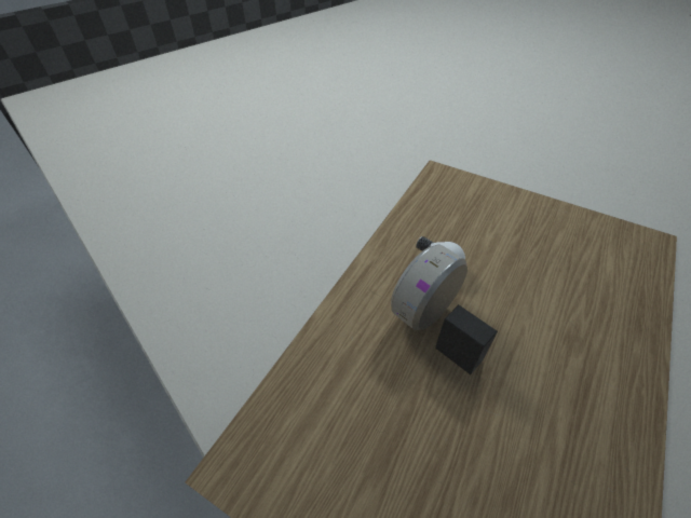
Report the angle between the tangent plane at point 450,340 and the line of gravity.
about 0 degrees

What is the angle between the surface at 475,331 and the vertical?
about 89 degrees

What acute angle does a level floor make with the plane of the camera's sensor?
about 42 degrees

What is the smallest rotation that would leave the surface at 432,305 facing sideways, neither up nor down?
about 1 degree

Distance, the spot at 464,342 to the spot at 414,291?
about 6.4 centimeters

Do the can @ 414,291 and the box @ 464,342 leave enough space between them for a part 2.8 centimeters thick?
no

